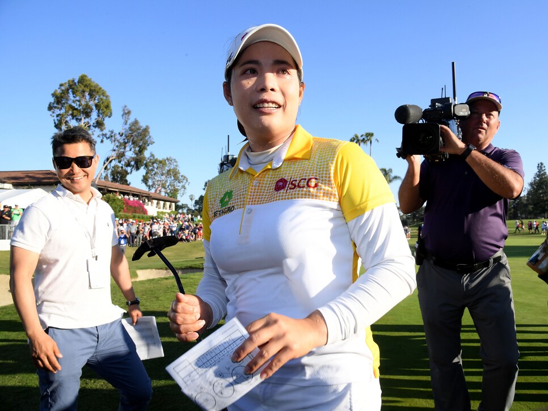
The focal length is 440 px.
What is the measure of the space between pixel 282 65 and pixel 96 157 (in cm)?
245

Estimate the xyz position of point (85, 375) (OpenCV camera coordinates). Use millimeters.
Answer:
(-2089, 1884, 4902)

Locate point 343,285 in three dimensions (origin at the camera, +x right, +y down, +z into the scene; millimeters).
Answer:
(237, 273, 1504)

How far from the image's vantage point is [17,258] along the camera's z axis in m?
2.90

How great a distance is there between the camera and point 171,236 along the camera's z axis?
212 centimetres

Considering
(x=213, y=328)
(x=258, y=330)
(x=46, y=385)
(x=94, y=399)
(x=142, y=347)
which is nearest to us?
(x=258, y=330)

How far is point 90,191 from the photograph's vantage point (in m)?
3.55

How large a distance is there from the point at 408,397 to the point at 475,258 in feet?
5.12

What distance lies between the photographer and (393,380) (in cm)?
452

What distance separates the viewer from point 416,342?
5.87 meters

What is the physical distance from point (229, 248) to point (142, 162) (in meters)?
56.9

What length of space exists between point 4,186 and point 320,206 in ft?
190

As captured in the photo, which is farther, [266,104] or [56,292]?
[56,292]

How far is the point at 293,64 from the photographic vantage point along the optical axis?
1.73 metres

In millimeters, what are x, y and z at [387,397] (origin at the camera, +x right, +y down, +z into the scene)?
(1055, 1784, 4094)

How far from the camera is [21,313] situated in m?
2.83

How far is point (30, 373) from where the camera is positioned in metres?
4.90

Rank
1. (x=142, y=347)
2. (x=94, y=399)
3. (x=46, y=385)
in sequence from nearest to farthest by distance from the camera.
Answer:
(x=46, y=385)
(x=142, y=347)
(x=94, y=399)

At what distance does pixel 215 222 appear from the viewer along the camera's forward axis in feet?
6.00

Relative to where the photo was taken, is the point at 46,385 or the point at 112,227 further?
the point at 112,227

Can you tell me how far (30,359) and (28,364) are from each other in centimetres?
21

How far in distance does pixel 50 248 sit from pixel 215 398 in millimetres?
2222

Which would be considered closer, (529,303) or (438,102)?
(438,102)
